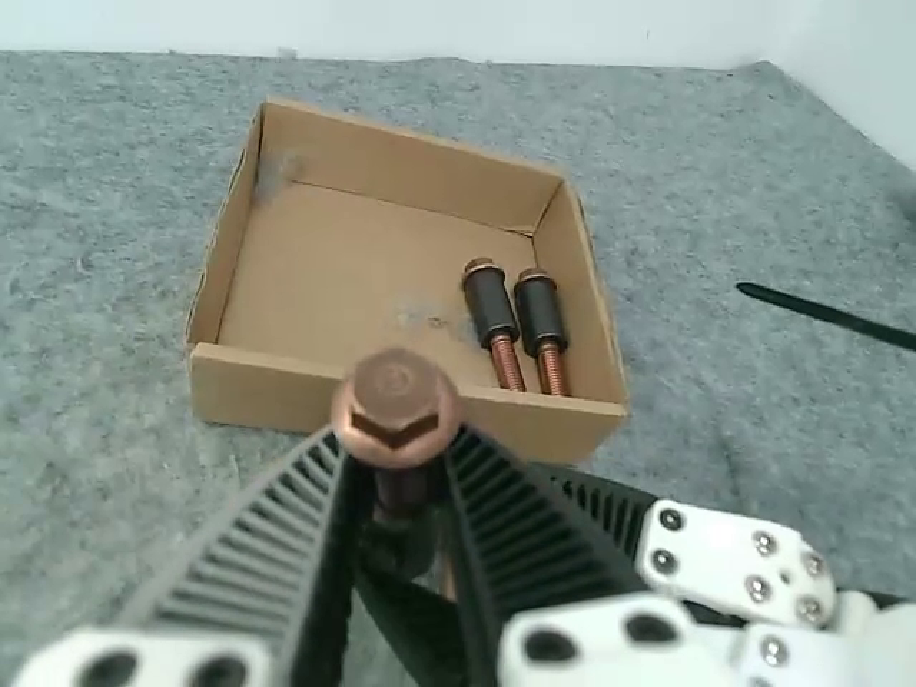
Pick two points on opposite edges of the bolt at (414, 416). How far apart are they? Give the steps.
True size ≈ 2.1 cm
Edges: (355, 457), (454, 389)
Size in pixels = √((454 − 355)² + (457 − 389)²) = 120 px
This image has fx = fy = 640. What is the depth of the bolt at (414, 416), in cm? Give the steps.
Depth = focal length × true size / size in pixels = 640 × 2.1 / 120 = 11.2 cm
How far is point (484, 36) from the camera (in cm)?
49.1
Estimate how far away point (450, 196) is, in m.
0.360
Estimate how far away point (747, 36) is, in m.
0.627
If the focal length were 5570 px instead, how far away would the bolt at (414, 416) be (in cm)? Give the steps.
Depth = focal length × true size / size in pixels = 5570 × 2.1 / 120 = 97.5 cm
